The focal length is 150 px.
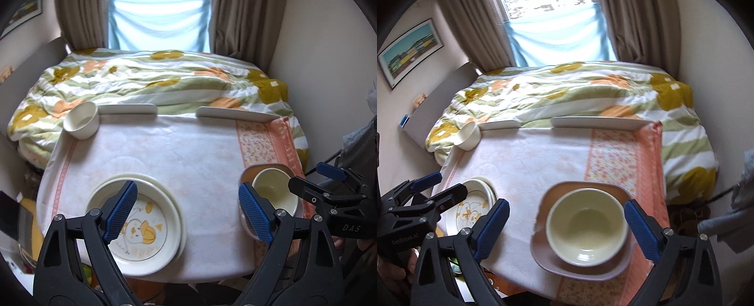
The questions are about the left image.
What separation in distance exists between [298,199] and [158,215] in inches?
10.55

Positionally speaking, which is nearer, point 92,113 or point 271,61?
point 92,113

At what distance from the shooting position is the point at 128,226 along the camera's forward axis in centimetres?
20.9

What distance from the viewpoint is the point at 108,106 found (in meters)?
0.354

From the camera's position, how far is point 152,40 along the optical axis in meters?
1.137

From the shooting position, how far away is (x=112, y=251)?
175 mm

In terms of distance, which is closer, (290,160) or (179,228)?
(179,228)

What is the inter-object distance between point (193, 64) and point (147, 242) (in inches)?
39.73

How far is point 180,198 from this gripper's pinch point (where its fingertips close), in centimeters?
15.8

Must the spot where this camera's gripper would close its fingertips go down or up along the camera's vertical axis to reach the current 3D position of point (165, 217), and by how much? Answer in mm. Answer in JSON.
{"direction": "down", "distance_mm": 91}

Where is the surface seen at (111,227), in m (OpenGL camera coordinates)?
(-0.047, -0.051, -0.068)

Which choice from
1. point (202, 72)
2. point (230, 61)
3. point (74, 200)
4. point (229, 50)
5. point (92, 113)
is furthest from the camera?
point (229, 50)

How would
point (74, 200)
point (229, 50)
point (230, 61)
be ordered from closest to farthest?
point (74, 200) → point (230, 61) → point (229, 50)

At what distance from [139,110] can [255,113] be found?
32.7 centimetres

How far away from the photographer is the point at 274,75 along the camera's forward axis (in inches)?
41.55

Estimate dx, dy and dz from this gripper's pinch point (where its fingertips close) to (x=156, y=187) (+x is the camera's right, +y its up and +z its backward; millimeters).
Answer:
(-53, -38, -101)

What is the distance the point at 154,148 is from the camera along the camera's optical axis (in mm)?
329

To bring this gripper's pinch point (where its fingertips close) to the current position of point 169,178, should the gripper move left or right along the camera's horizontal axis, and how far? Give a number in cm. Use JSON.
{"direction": "left", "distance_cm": 4.1}

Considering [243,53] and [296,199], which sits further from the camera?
[243,53]

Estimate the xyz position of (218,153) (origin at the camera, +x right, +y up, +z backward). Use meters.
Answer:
(0.069, -0.022, -0.338)

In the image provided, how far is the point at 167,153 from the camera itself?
32.5cm

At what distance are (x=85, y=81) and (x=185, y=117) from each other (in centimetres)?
88.2

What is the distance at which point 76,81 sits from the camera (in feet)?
2.376

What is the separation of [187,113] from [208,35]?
102.6 cm

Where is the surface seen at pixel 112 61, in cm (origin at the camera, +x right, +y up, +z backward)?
(-57.5, 62.2, -85.2)

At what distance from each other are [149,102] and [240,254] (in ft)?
2.153

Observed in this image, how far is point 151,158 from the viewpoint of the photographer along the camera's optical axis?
1.031 feet
